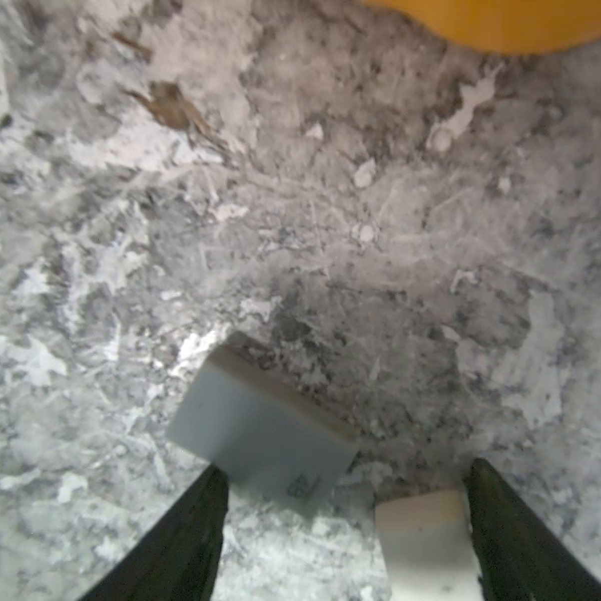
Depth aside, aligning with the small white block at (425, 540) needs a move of 0.8 inches right and 0.3 inches down.
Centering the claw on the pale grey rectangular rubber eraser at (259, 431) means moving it 0.9 inches left and 0.8 inches up.
